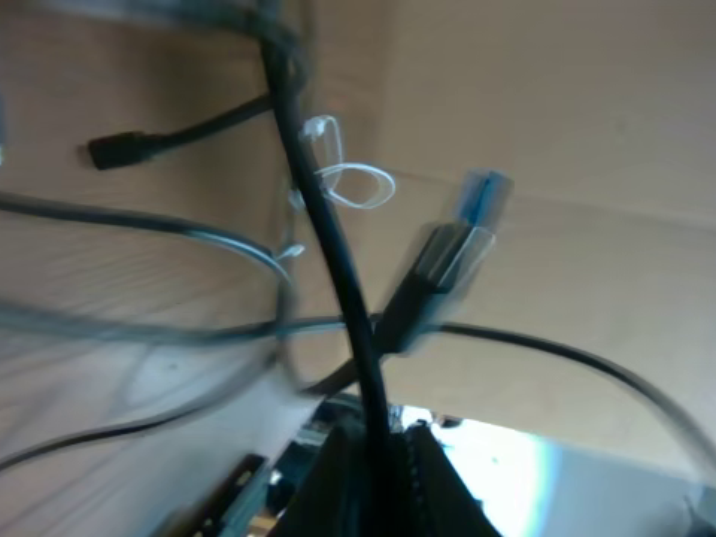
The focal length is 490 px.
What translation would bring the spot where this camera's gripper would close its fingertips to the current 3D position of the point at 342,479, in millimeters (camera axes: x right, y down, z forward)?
(-5, -5, -29)

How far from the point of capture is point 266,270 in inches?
20.11

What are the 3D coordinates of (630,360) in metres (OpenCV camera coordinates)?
(0.424, 0.143, 0.735)

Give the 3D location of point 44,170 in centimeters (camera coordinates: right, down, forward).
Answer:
(-14.6, -4.5, 22.8)

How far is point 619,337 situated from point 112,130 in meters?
0.737

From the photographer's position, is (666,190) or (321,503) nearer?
(321,503)

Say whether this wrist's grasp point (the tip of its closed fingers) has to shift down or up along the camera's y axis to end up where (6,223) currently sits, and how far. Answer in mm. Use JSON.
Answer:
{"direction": "up", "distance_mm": 54}

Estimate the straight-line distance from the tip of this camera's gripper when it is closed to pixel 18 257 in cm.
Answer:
20.7

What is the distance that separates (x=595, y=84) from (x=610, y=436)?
548mm

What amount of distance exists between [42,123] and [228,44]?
0.176 m

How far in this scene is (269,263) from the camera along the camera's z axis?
1.694 ft

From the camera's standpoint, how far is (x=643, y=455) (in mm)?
756

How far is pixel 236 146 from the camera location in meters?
0.401

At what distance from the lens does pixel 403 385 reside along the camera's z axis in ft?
2.809

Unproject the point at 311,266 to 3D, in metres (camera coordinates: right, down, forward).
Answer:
(-0.063, -0.003, 0.660)

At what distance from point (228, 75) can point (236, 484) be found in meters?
0.414

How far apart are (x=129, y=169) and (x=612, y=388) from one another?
0.754 metres

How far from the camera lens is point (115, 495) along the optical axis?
0.329m

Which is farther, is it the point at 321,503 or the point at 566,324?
the point at 566,324

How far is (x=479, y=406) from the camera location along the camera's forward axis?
0.822m

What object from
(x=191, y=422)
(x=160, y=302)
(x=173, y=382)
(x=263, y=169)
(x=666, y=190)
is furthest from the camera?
(x=666, y=190)

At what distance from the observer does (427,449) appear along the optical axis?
0.073 meters

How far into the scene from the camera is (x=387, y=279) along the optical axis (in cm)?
82.8

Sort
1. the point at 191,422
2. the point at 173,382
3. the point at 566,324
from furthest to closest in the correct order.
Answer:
1. the point at 566,324
2. the point at 191,422
3. the point at 173,382

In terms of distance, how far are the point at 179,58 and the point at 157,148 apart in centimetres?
5.9

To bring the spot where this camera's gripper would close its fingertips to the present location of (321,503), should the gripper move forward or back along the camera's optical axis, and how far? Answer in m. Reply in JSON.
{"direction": "back", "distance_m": 0.034}
